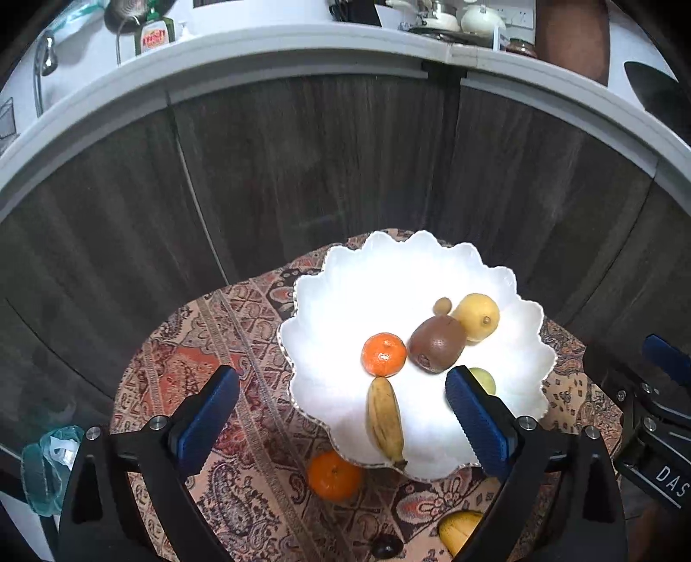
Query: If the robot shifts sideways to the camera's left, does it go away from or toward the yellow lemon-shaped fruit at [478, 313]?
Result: away from
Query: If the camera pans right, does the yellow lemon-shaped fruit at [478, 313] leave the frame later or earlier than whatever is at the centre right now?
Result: later
